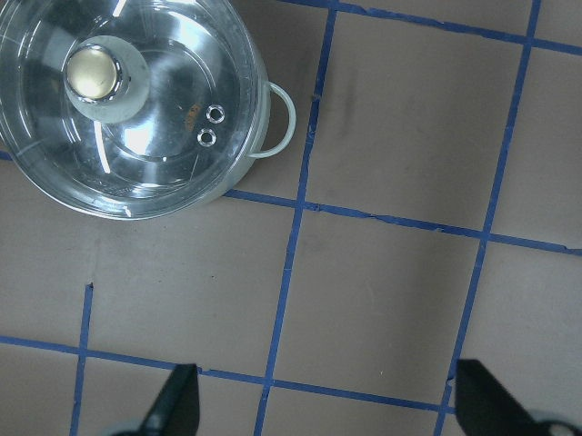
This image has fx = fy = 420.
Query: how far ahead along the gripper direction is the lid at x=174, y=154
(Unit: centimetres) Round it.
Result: about 28 cm
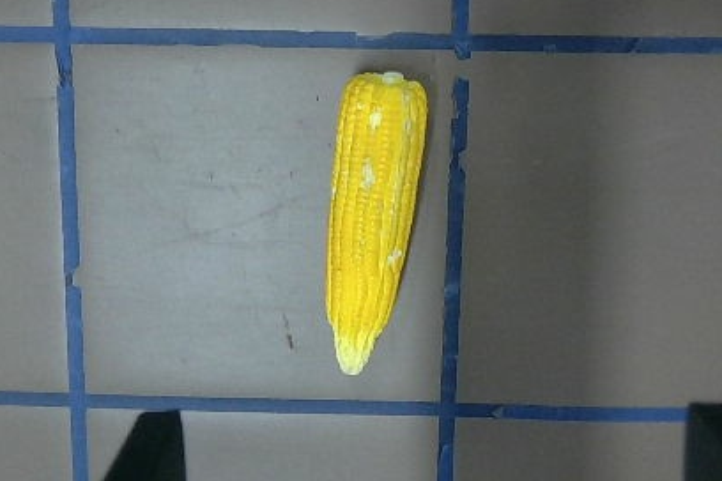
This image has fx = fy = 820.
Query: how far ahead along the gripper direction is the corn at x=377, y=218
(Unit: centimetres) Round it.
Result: about 29 cm
